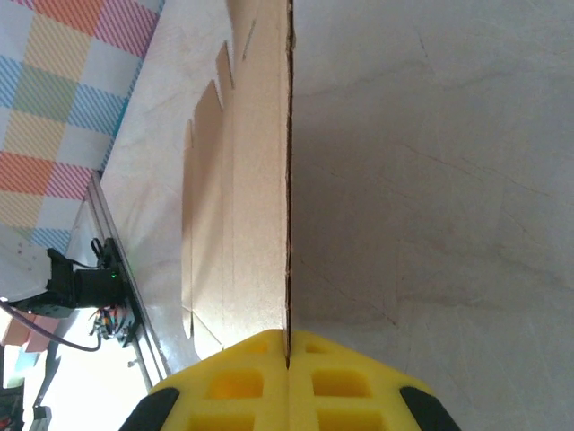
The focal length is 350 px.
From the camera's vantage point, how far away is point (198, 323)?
40.2 cm

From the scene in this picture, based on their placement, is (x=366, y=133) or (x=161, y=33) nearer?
(x=366, y=133)

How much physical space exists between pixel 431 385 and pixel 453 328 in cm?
4.0

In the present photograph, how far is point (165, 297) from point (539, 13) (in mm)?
471

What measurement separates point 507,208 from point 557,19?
109mm

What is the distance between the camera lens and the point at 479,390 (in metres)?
0.20

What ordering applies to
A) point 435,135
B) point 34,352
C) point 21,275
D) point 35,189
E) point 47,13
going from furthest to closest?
point 34,352 → point 35,189 → point 47,13 → point 21,275 → point 435,135

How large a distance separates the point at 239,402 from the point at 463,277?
0.20 m

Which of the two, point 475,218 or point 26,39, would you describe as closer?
point 475,218

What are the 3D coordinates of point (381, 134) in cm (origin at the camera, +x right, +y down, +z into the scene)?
(7.6, -6.3, 27.0)

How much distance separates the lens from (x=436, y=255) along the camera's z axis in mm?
230

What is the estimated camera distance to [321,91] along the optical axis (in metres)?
0.32

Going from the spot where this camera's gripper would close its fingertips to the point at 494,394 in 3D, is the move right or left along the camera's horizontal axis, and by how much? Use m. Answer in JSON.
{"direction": "right", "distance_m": 0.118}

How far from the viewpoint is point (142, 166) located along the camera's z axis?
0.58 meters

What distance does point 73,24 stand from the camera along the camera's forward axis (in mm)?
601

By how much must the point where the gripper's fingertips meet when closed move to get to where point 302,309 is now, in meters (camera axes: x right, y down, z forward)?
(0.016, 0.045, 0.213)

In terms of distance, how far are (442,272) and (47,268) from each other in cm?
49.7

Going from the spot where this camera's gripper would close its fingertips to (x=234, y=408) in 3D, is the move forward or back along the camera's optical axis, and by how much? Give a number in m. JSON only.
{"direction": "back", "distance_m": 0.034}

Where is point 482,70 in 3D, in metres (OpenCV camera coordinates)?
(0.128, -0.093, 0.223)

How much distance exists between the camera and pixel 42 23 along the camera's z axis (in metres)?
0.58

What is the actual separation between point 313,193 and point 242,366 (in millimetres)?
247

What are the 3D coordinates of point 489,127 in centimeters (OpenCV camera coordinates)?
(12.8, -5.5, 21.6)

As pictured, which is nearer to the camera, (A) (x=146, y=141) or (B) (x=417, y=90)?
(B) (x=417, y=90)

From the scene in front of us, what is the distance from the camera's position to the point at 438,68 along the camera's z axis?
24.4cm

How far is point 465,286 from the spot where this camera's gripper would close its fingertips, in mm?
165

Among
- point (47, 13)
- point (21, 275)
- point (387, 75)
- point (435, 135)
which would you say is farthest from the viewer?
point (47, 13)

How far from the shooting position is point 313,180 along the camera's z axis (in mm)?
313
